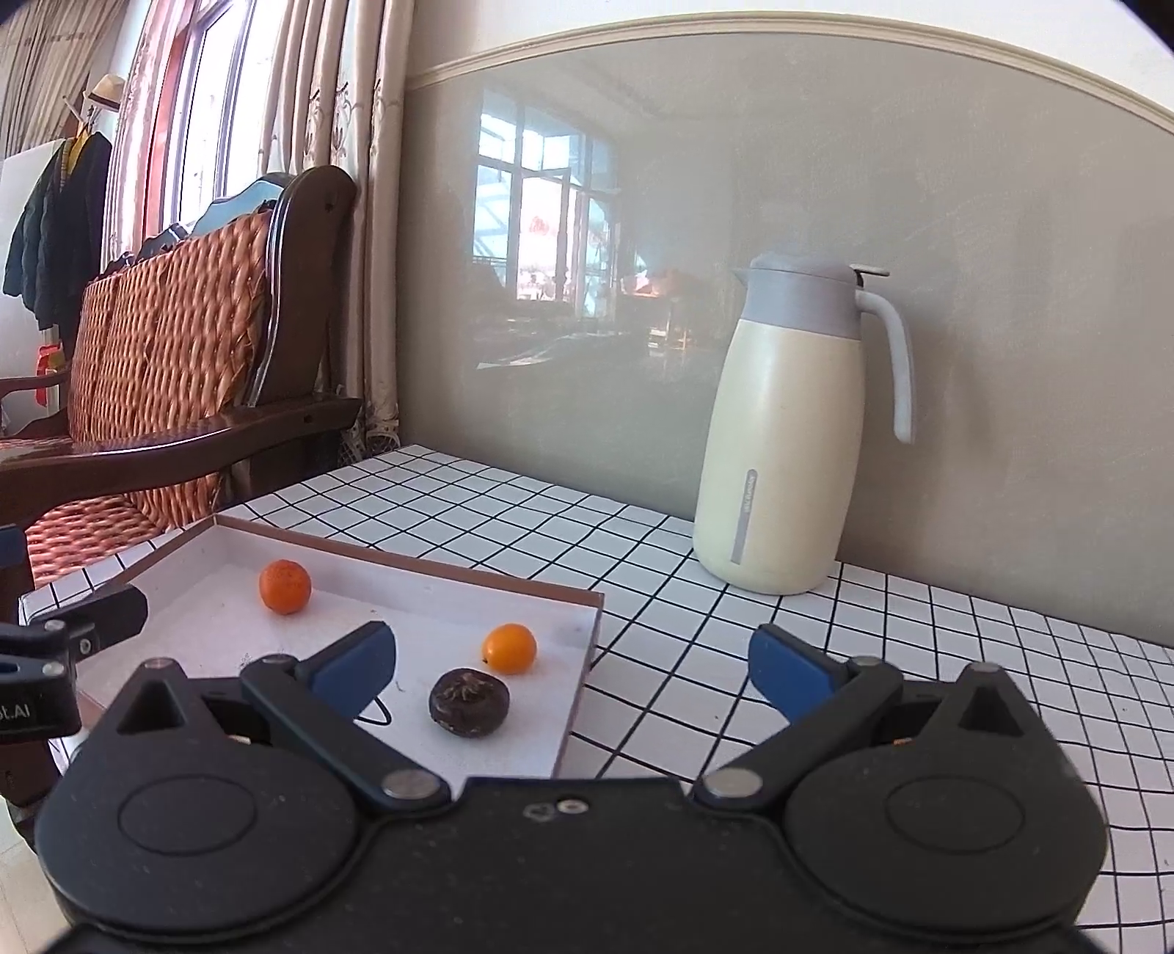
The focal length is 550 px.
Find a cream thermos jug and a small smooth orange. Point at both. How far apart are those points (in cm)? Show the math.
Cream thermos jug: pixel (789, 409), depth ~ 39.4 cm
Small smooth orange: pixel (511, 647), depth ~ 32.7 cm
Offset in the image plane ~ 25.8 cm
Depth offset = 39.4 - 32.7 = 6.7 cm
Distance = sqrt(offset in the image plane**2 + depth offset**2) = sqrt(25.8**2 + 6.7**2) = 26.7 cm
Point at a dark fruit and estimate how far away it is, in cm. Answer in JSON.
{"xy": [467, 700], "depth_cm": 27.6}
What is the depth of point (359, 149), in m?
0.638
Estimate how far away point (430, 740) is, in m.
0.277
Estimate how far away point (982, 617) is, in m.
0.405
